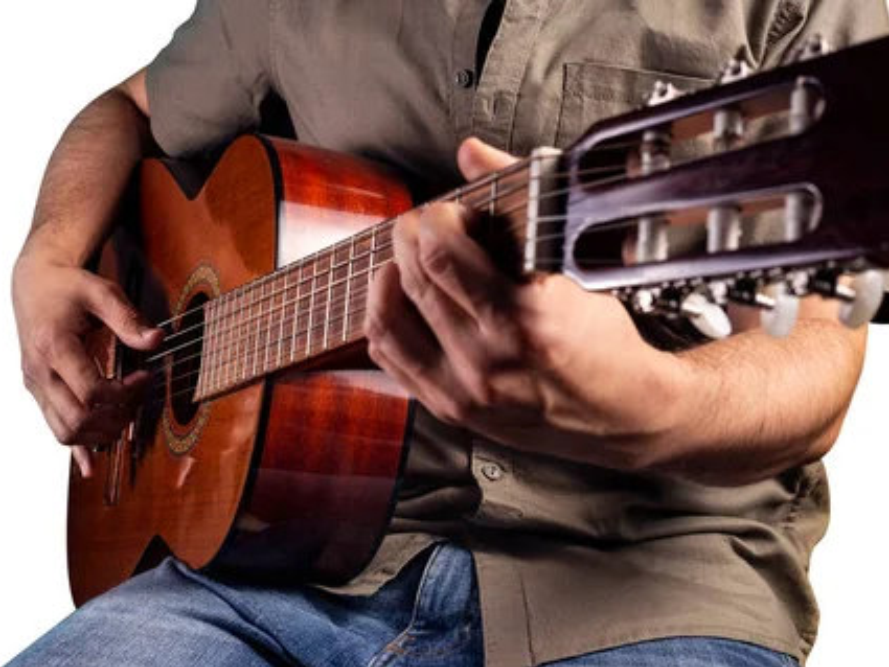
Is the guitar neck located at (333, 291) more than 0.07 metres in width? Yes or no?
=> no
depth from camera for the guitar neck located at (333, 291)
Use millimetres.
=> about 975 millimetres
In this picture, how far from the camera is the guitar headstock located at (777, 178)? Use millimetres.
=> about 720 millimetres
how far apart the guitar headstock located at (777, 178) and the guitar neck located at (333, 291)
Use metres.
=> about 0.313 metres
